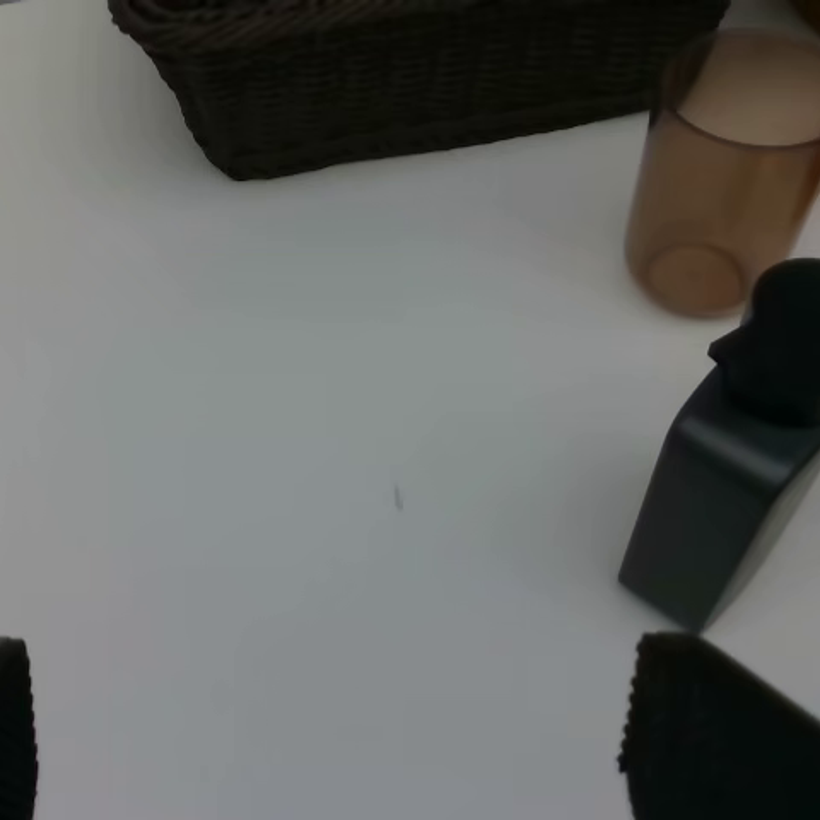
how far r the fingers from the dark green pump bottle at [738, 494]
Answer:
196 mm
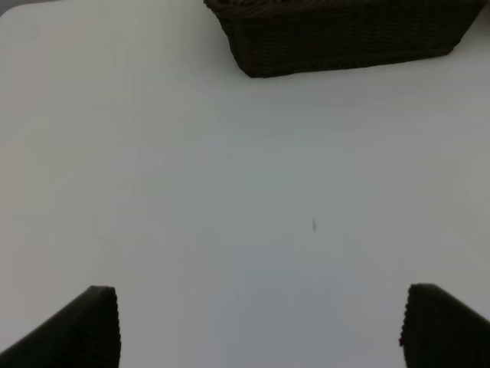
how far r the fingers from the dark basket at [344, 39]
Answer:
390 mm
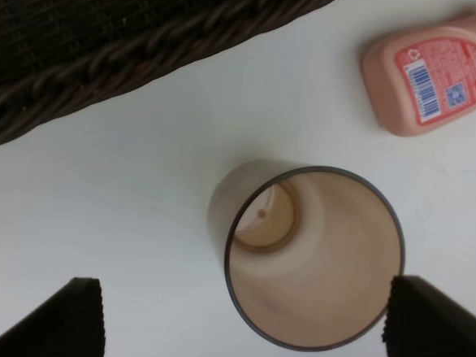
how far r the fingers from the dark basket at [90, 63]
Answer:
89 mm
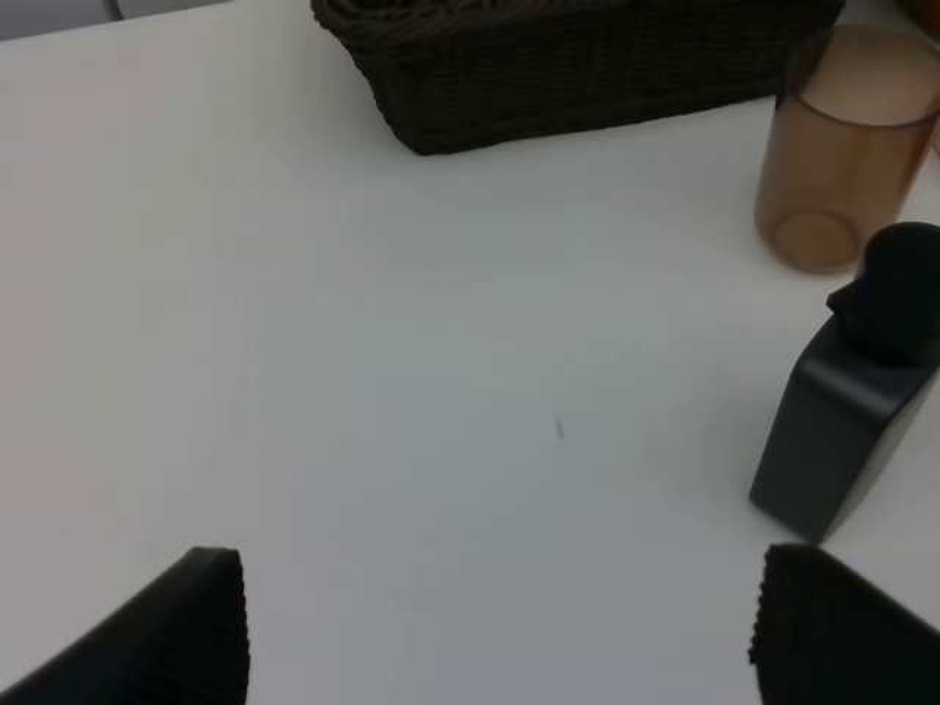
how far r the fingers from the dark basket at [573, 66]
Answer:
382 mm
